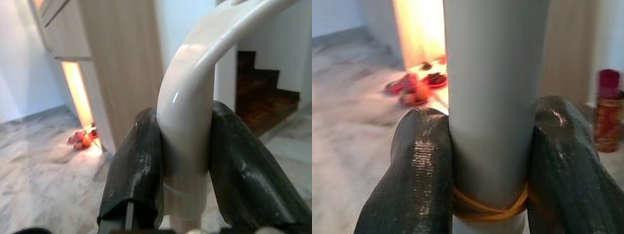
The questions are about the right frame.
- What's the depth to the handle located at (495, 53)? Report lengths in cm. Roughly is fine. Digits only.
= 7
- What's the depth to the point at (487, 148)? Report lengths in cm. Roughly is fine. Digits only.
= 8
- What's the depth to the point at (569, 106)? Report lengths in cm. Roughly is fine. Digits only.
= 10
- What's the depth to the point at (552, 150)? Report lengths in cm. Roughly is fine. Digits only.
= 8
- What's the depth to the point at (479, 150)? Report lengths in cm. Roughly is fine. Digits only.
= 8
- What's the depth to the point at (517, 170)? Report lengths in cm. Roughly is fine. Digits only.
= 8
